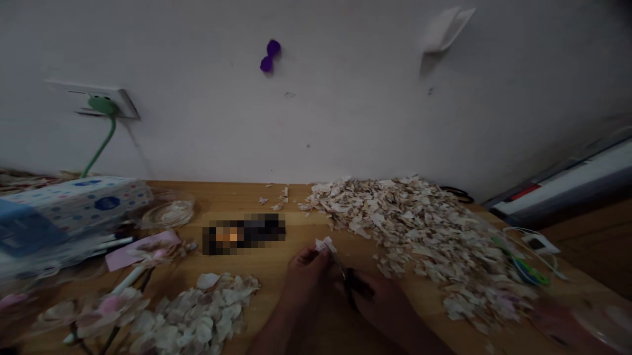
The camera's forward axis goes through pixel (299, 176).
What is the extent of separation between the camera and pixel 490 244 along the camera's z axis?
39.2cm

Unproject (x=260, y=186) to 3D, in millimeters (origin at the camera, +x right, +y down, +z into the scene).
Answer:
(-132, 43, 524)

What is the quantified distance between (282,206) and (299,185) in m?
0.127

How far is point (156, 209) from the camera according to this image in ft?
1.229

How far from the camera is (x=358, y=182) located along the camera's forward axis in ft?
1.828

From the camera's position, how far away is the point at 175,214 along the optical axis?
376 mm

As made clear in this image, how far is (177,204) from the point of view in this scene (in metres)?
0.390

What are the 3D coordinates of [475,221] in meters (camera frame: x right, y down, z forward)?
(0.474, 0.157, 0.421)

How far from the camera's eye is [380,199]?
47.8cm

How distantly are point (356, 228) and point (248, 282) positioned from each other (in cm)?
27.8

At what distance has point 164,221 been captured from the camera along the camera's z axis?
1.185 ft

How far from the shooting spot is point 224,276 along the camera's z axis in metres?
0.280

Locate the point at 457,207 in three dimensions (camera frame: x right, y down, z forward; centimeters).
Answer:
(46.5, 11.9, 46.1)

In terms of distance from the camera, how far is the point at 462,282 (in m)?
0.314
